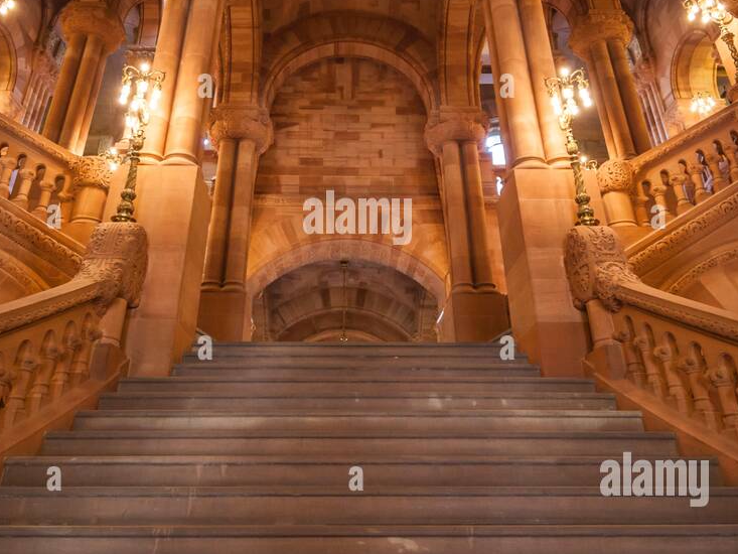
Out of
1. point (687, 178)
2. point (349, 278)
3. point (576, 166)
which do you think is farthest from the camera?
point (349, 278)

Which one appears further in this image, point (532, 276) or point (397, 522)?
point (532, 276)

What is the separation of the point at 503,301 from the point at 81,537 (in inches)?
382

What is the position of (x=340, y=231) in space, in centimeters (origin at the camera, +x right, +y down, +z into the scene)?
(-69, -112, 1457)

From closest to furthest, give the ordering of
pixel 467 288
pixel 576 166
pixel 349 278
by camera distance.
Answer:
pixel 576 166
pixel 467 288
pixel 349 278

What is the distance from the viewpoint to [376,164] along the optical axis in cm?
1509

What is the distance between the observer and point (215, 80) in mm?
12983

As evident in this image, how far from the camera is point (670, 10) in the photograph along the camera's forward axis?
14.4 m

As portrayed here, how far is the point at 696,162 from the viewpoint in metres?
8.39

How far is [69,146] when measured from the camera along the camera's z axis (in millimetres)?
10508

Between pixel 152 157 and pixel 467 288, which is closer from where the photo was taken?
pixel 152 157

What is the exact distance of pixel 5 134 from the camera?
7799 mm

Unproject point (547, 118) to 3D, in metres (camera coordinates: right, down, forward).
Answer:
(2.22, -1.99, 7.54)

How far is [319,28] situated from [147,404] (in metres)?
11.3

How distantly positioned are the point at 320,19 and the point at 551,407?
11769mm

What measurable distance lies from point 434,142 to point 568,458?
33.4ft

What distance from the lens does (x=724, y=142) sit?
7.95m

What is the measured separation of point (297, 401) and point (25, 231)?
190 inches

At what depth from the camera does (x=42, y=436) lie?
4.06 metres

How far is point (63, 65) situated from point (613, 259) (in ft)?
33.6

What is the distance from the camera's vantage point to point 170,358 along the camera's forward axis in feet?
19.8

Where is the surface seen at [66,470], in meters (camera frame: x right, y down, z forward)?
(-1.81, 1.16, 3.61)
